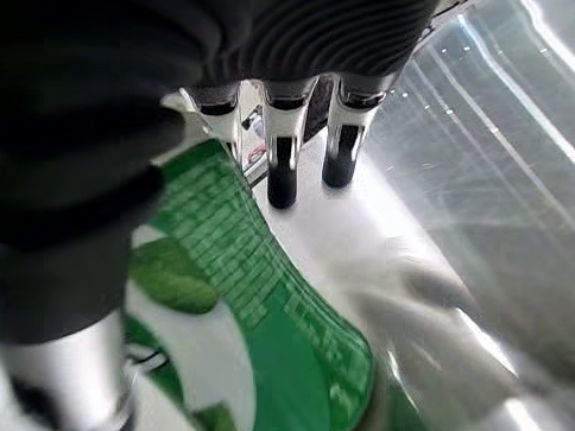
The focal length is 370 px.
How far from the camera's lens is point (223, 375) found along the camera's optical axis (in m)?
0.099

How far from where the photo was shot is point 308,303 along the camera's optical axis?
11.1 centimetres

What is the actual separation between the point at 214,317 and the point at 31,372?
4.7 centimetres

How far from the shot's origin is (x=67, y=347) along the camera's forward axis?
0.088 metres

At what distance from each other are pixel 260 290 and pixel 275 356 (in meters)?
0.018

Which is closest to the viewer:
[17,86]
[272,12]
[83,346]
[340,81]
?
[17,86]

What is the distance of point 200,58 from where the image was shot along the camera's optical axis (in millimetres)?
58

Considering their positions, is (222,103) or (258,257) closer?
(258,257)

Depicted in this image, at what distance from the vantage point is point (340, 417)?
0.332 feet

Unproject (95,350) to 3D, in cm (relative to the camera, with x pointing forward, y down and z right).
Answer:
(9.4, 3.6, -5.1)

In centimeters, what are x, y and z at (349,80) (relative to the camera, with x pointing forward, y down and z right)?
(11.1, -3.8, 1.7)

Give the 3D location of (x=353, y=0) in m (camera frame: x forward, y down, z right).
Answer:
(0.070, -0.038, 0.011)

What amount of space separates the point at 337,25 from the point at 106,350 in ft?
0.318

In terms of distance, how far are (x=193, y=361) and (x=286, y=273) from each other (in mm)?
37

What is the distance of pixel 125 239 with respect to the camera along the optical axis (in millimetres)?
59

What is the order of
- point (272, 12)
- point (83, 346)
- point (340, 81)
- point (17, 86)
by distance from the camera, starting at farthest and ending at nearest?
point (340, 81) > point (83, 346) > point (272, 12) > point (17, 86)

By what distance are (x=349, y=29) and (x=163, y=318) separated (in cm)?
8.2

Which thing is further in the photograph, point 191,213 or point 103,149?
point 191,213

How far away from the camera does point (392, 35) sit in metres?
0.082

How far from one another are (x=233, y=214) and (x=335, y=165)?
67mm

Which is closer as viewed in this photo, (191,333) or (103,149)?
(103,149)

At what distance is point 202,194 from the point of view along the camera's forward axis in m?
0.099

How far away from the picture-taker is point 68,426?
9.9 centimetres
